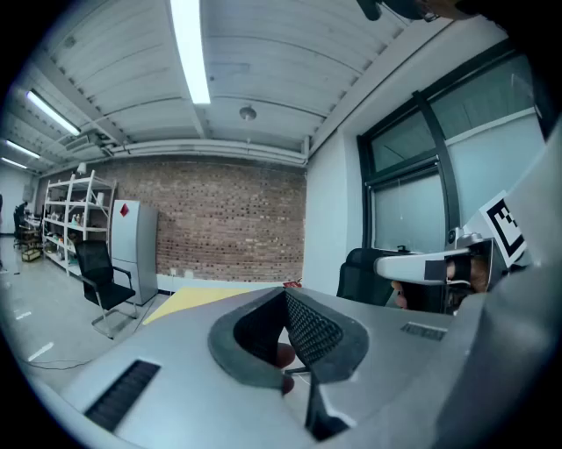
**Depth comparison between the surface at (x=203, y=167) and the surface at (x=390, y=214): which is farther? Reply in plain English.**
The surface at (x=203, y=167) is deeper.

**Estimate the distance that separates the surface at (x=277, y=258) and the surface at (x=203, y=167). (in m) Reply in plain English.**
Approximately 2.04 m.

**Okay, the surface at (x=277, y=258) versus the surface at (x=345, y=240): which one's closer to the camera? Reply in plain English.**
That's the surface at (x=345, y=240).

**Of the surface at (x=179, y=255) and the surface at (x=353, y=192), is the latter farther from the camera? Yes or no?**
No

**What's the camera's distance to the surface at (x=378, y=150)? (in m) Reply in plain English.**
Somewhere near 1.37 m.

